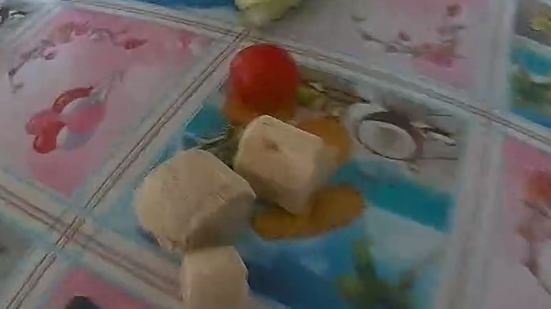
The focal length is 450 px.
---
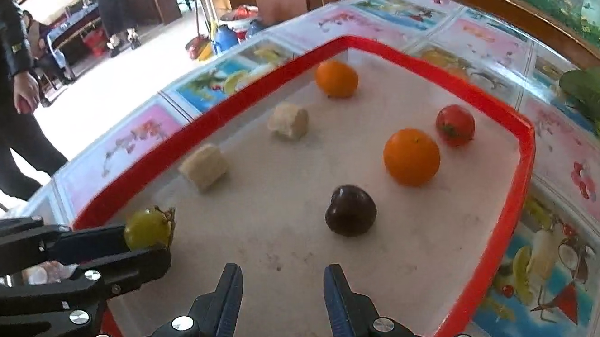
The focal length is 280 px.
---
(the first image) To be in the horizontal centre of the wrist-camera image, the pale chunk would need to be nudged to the right.
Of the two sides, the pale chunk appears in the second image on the left.
